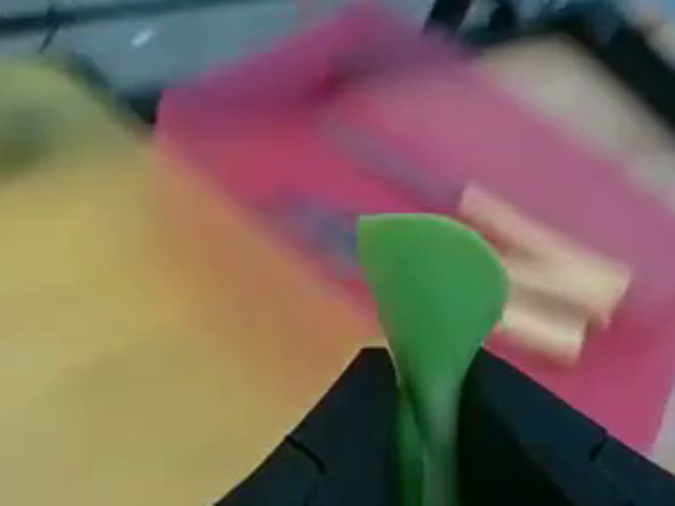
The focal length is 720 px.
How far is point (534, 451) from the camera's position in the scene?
7.1 centimetres

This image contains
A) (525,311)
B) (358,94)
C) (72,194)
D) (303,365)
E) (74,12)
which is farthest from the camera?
(74,12)

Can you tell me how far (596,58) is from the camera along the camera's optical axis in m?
0.603

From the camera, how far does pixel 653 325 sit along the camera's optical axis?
391 mm

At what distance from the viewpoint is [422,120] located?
451mm

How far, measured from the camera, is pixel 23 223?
336 millimetres

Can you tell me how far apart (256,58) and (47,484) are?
22.2 cm

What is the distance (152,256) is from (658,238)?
275 mm

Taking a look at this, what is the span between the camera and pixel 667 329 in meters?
0.374

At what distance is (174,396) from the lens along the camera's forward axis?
30.9 cm

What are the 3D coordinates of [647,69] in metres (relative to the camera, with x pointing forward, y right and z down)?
(0.589, 0.257, -0.152)

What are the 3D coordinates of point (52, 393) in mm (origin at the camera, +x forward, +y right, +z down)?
(294, -116, 57)

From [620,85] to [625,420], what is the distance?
1.154 feet

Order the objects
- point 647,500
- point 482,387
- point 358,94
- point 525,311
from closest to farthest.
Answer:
point 647,500
point 482,387
point 525,311
point 358,94

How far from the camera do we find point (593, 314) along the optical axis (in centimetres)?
40.3

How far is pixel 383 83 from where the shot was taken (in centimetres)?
45.4

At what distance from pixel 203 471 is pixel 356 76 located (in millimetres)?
267

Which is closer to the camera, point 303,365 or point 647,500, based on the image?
point 647,500

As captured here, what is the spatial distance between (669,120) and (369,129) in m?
0.271

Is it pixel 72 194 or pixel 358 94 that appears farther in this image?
pixel 358 94

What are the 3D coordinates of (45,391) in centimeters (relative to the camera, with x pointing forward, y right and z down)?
(29.3, -11.9, 5.6)

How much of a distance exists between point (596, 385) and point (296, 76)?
0.240 metres

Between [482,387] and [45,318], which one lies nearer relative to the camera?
[482,387]
